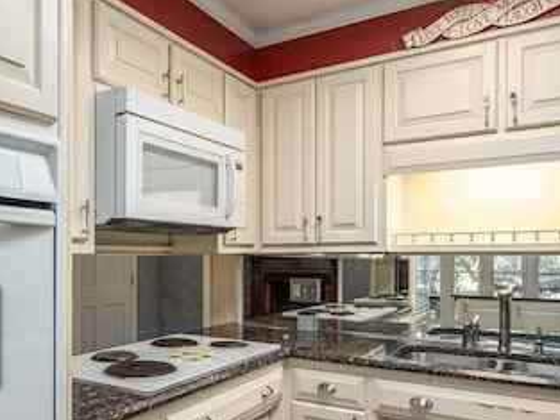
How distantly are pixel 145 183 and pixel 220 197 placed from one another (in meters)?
0.46

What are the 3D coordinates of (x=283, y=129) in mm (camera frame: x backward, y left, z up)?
(-2687, 3, 401)

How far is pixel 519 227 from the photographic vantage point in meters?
2.45

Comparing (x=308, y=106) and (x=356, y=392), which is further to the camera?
(x=308, y=106)

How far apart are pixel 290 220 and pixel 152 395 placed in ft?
4.50

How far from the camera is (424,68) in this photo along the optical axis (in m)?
2.43

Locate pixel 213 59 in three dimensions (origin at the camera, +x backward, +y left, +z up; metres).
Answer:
(-2.37, 0.32, 0.67)

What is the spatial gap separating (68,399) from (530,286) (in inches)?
79.1

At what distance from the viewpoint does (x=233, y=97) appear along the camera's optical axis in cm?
251

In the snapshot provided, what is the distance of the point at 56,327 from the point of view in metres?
1.05

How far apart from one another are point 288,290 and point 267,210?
0.47 m

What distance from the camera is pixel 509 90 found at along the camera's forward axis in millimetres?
2286

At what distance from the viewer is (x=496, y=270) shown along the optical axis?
241 centimetres

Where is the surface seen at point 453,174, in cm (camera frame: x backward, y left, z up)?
(-258, -78, 15)

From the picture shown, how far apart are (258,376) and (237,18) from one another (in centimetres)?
172

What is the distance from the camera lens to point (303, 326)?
2665 mm

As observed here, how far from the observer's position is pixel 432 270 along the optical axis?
254 cm

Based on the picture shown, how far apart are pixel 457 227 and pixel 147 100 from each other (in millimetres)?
1595

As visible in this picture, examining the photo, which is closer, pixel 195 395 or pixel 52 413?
pixel 52 413

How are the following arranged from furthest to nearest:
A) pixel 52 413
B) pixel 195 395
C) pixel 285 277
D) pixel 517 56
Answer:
pixel 285 277 → pixel 517 56 → pixel 195 395 → pixel 52 413

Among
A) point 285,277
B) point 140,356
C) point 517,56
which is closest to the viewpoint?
point 140,356

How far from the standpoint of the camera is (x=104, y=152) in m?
1.62

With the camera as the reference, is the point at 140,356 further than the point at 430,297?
No
